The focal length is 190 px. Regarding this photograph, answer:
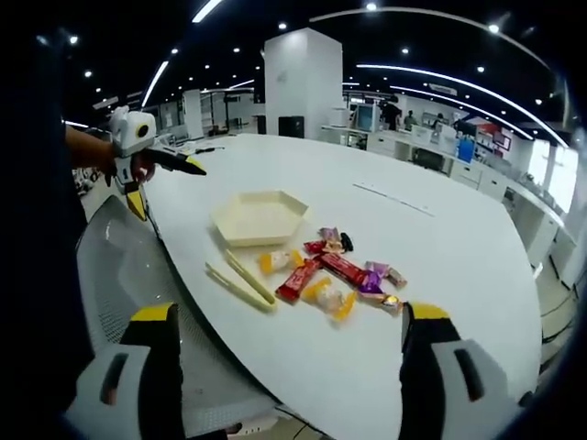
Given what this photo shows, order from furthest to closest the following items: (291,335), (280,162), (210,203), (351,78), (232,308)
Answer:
1. (351,78)
2. (280,162)
3. (210,203)
4. (232,308)
5. (291,335)

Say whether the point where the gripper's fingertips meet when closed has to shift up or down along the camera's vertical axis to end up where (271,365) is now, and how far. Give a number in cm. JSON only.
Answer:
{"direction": "down", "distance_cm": 11.6}

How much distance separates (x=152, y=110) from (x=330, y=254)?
6.99 metres

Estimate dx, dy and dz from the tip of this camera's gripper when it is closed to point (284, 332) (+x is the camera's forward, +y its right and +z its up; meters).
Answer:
(0.095, -0.019, -0.089)

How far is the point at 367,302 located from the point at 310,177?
521 mm

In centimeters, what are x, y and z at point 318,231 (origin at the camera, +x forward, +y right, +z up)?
(41.2, 6.0, -2.1)

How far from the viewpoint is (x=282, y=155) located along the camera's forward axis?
0.99 m

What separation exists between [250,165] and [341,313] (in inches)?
29.57

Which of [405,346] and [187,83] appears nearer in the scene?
[405,346]

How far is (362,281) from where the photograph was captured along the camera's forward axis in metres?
0.28

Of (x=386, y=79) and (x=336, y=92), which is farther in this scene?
(x=386, y=79)

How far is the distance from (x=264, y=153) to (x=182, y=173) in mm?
466

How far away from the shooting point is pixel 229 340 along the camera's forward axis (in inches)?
8.18

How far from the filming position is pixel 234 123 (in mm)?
5528

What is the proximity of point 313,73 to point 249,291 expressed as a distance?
3331mm

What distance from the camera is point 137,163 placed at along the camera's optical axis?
0.26 metres

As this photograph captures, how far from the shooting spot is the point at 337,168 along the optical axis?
0.80 meters

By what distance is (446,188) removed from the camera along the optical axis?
66.9 cm

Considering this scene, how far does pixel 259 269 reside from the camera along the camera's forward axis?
31.9 centimetres

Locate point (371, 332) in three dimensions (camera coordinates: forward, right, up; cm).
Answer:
(21.4, 11.0, -15.0)

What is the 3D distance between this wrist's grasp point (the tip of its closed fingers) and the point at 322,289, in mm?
146

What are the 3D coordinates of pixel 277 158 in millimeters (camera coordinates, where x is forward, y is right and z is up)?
(932, -67, 319)

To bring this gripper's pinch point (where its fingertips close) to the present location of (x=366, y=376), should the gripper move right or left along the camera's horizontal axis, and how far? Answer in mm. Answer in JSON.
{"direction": "right", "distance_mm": 79}

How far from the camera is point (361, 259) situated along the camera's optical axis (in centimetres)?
33.5

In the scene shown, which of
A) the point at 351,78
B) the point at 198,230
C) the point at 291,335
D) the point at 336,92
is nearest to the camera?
the point at 291,335

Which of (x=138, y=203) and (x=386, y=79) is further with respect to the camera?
(x=386, y=79)

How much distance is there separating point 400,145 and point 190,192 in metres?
2.57
